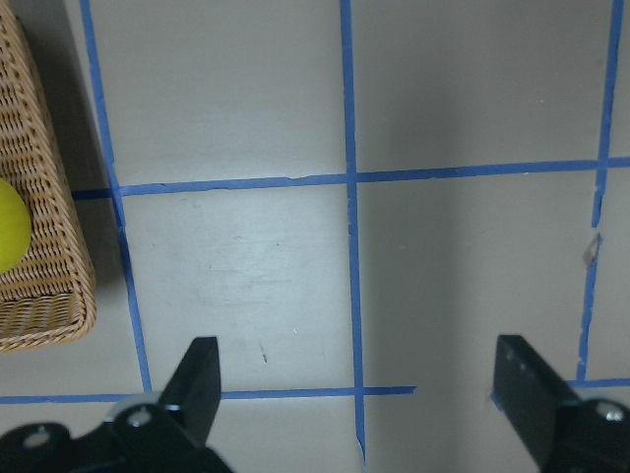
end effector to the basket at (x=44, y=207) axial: 0.293 m
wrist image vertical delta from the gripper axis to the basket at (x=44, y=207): Up by 0.004 m
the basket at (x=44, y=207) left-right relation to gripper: Left
